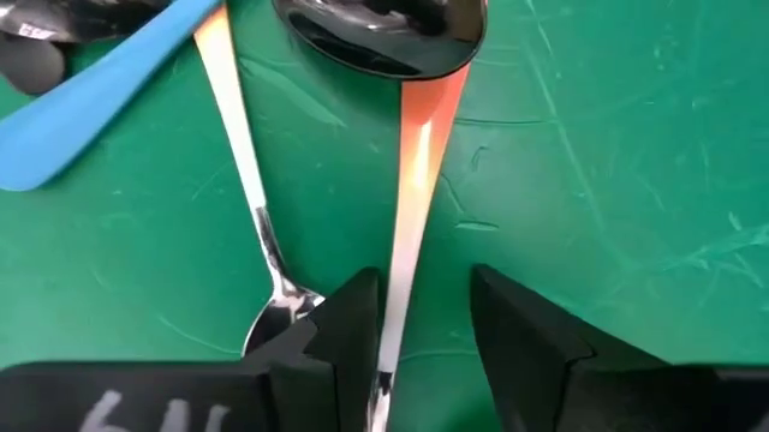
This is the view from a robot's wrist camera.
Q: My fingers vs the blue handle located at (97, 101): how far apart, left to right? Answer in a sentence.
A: I need to move sideways to line up with the blue handle located at (97, 101), and the move is 90 millimeters to the left.
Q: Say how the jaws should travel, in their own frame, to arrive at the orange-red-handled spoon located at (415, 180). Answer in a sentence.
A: Move the gripper 3 millimeters to the left, 27 millimeters up and 9 millimeters forward.
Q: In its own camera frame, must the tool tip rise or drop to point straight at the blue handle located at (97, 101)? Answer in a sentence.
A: For the fingers to point right at the blue handle located at (97, 101), the wrist-cam view says move up.
